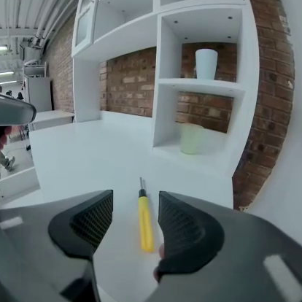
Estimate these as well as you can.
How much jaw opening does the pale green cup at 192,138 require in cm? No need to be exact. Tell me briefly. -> Best guess: 8 cm.
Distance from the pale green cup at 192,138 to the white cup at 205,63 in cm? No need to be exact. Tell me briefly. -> Straight line: 27 cm.
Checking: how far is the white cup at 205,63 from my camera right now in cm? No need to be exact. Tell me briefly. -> Maybe 30 cm.
